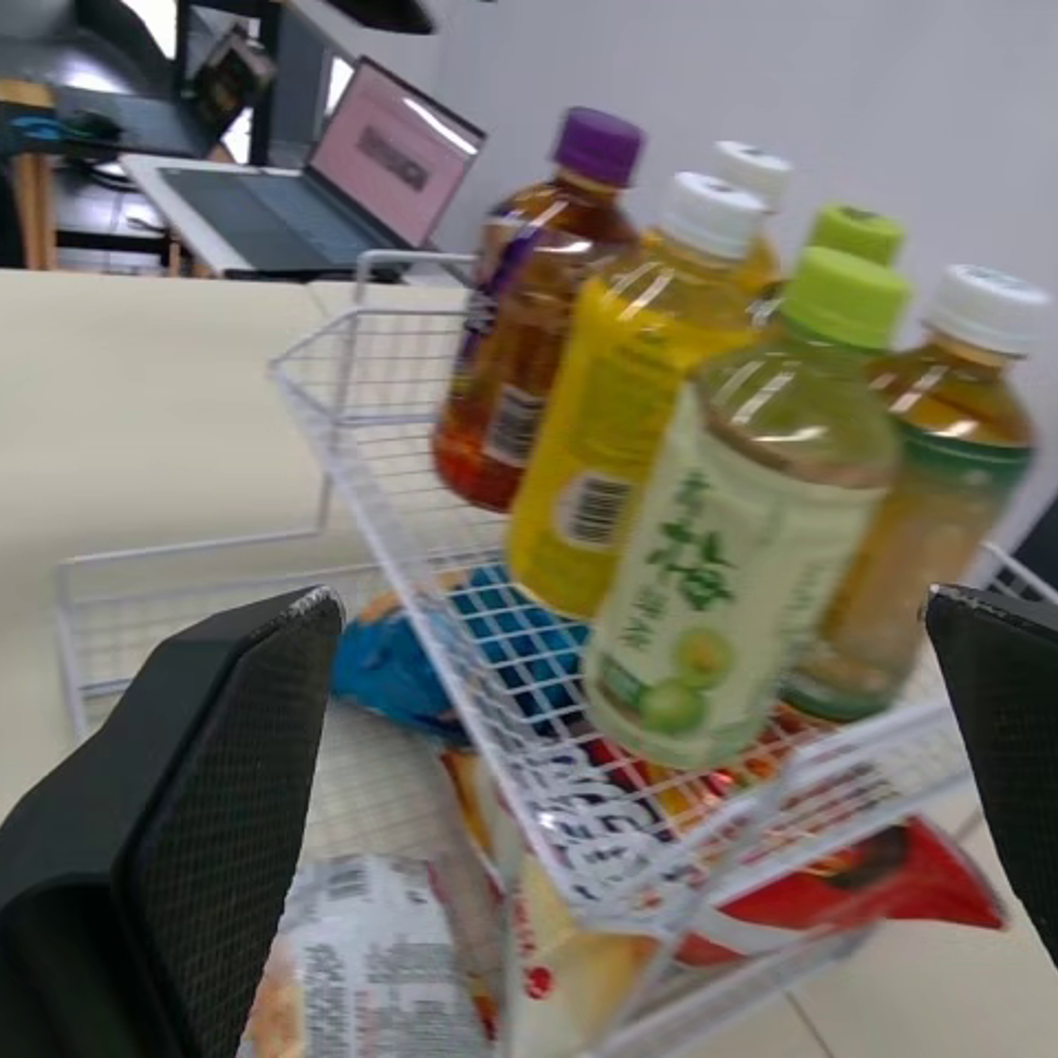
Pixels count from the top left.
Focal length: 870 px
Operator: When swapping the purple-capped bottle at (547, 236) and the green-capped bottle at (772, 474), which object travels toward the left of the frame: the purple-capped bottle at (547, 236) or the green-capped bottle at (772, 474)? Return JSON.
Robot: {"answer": "the green-capped bottle"}
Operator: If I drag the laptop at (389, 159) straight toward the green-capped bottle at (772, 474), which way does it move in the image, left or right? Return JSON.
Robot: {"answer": "right"}
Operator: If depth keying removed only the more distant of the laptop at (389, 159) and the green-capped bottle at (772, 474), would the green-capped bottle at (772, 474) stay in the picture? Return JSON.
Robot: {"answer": "yes"}
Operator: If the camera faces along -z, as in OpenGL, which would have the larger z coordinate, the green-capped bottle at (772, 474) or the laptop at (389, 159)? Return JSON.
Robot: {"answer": "the green-capped bottle"}
